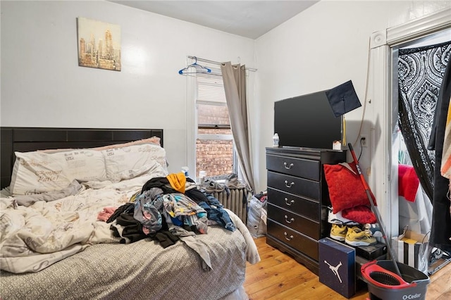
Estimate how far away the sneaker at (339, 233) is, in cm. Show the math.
Edges: (330, 232), (346, 232)
True size parallel to the image plane ≈ 14.2 cm
Size in pixels = 346 - 330 = 16 px
Focal length ≈ 240 px
Distance from the camera = focal length × true size / size in pixels = 240 × 14.2 / 16 = 213.0 cm
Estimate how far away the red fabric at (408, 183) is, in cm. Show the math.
Edges: (408, 165), (408, 201)
True size parallel to the image plane ≈ 31.8 cm
Size in pixels = 201 - 165 = 36 px
Distance from the camera = focal length × true size / size in pixels = 240 × 31.8 / 36 = 212.0 cm
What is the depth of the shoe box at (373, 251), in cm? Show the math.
Edges: (355, 254), (386, 249)
True size parallel to the image plane ≈ 25.0 cm
Size in pixels = √((386 - 355)² + (254 - 249)²) = 31 px
Distance from the camera = focal length × true size / size in pixels = 240 × 25.0 / 31 = 193.5 cm
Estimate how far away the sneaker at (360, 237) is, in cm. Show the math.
Edges: (346, 234), (376, 242)
True size parallel to the image plane ≈ 25.8 cm
Size in pixels = √((376 - 346)² + (242 - 234)²) = 31 px
Distance from the camera = focal length × true size / size in pixels = 240 × 25.8 / 31 = 199.7 cm
